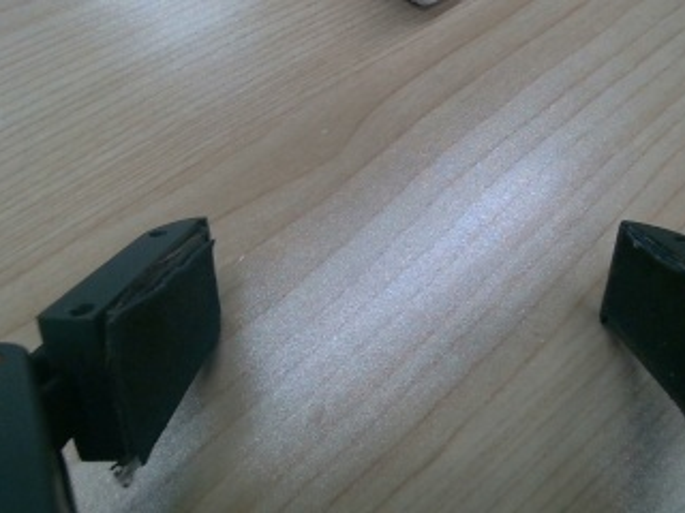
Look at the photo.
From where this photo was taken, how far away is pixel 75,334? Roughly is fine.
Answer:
Somewhere near 6 cm.
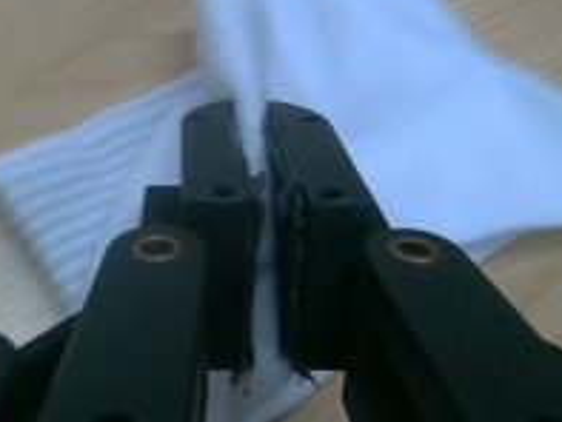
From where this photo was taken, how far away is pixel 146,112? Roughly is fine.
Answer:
Somewhere near 13 cm.
